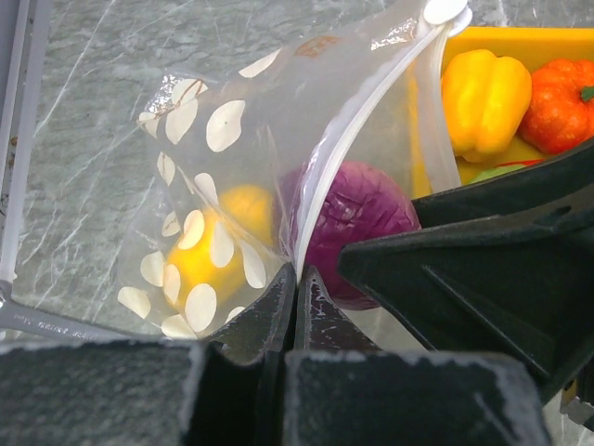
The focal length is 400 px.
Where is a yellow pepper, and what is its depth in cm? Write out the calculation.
Pixel: (485, 83)
Edges: (486, 50), (486, 159)
Size in the image = 159 - 50 = 109 px
True size: about 8.6 cm
Depth = focal length * true size / size in the image = 400 * 8.6 / 109 = 31.6 cm
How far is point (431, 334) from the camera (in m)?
0.141
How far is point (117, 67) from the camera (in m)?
0.397
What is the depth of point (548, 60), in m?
0.351
